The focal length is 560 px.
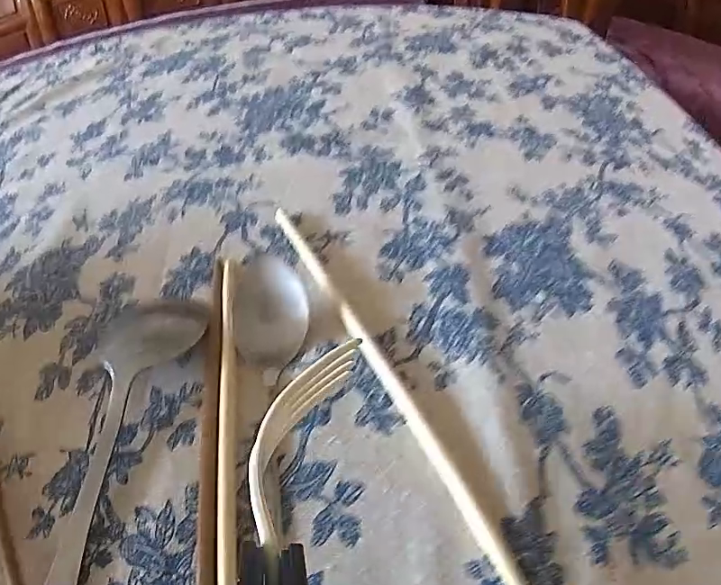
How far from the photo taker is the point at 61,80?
48.1 centimetres

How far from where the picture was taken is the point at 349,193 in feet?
0.91

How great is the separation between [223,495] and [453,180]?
0.20m

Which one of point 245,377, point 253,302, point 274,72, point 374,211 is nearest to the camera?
point 245,377

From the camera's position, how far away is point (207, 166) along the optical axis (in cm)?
30.5

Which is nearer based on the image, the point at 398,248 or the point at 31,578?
the point at 31,578

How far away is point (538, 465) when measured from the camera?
16.6 cm

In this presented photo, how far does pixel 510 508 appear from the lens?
0.16 metres

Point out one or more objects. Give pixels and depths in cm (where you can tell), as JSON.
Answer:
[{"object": "white plastic fork", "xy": [281, 423]}, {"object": "blue floral cloth", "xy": [633, 268], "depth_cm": 24.0}, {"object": "spoon", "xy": [274, 307], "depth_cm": 21.9}, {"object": "metal ladle", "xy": [131, 376], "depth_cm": 19.5}]

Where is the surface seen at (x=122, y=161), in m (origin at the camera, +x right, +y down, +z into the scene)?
(-0.144, -0.088, 0.321)

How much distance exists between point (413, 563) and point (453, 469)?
3.2cm

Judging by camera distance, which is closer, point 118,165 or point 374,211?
point 374,211

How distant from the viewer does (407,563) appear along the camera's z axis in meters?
0.14

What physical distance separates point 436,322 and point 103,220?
0.18 meters

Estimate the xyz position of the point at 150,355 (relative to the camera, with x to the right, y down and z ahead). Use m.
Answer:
(-0.080, 0.022, 0.202)

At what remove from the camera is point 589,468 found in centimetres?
16.6

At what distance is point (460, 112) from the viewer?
1.155ft

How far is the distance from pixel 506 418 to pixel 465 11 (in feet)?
1.75
